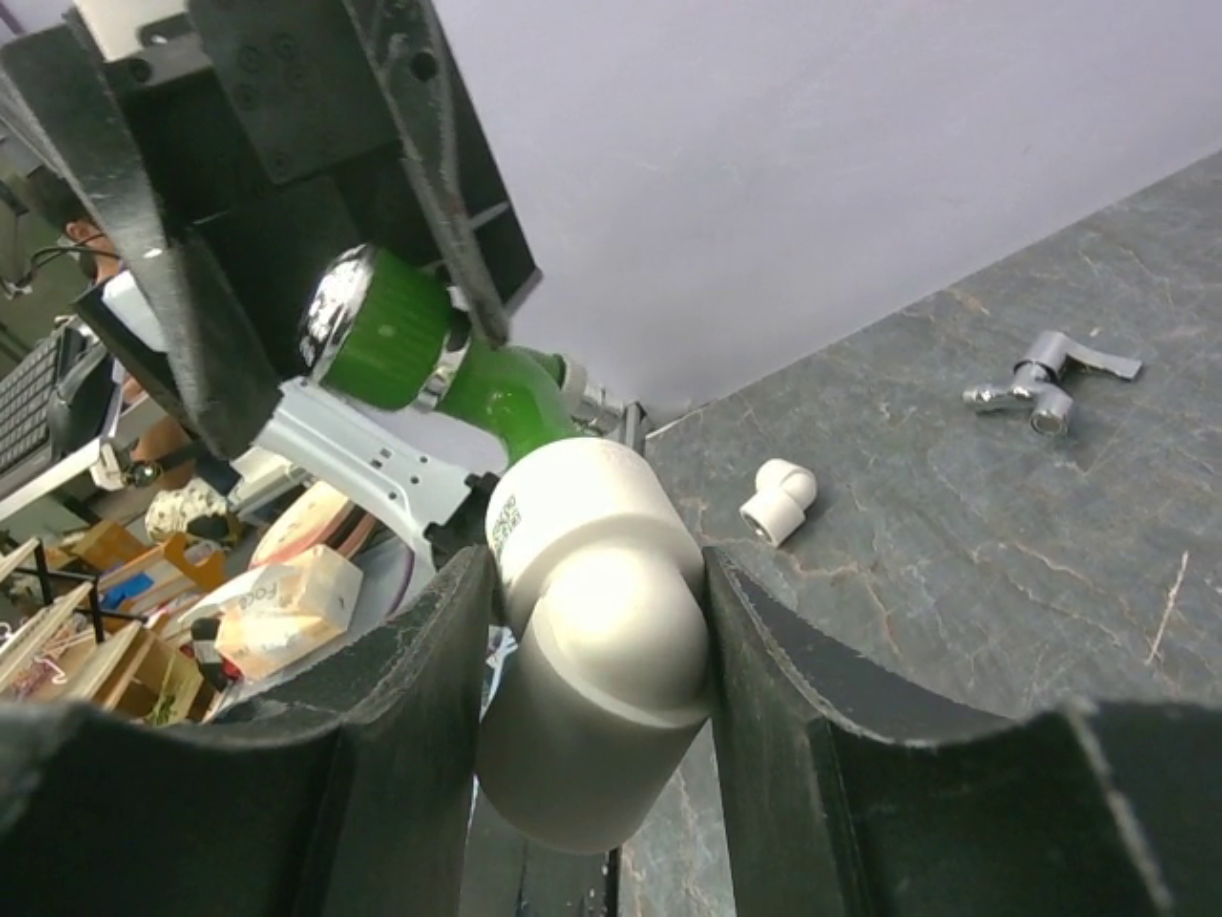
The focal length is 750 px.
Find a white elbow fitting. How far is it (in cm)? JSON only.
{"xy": [600, 705], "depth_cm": 11.1}
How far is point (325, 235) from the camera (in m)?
0.214
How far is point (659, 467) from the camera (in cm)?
70.8
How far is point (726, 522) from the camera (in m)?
0.592
